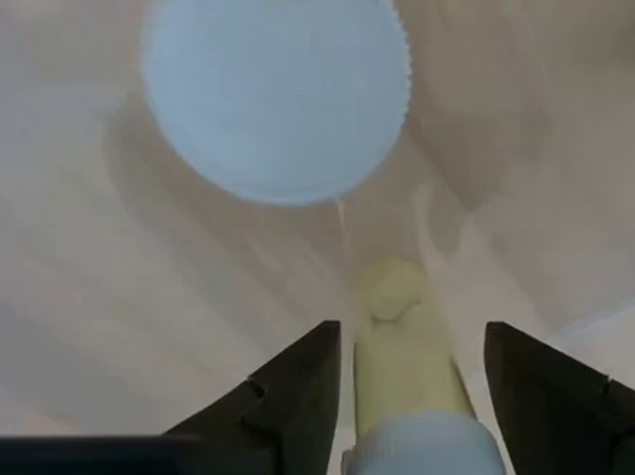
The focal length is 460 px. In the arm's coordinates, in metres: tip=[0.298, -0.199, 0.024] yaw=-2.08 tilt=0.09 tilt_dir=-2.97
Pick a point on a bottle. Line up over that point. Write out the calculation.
Bottle: pixel (407, 385)
Where the gripper would land: (421, 335)
Offset right in the picture ≈ -0.005 m
Offset up in the picture ≈ 0.001 m
Picture right, in the arm's axes = (cos(yaw), sin(yaw)) = (cos(-2.08), sin(-2.08)) = (-0.487, -0.873)
Picture up, in the arm's axes = (-sin(yaw), cos(yaw)) = (0.873, -0.487)
Move = offset right × picture right + offset up × picture up = -0.005 × (-0.487, -0.873) + 0.001 × (0.873, -0.487) = (0.003, 0.004) m
Goal = tip + move = (0.298, -0.199) + (0.003, 0.004) = (0.301, -0.195) m
Distance to move = √(0.003² + 0.004²) = 0.005 m
Lined up before moving (within 0.02 m)? 0.005 < 0.02, so yes
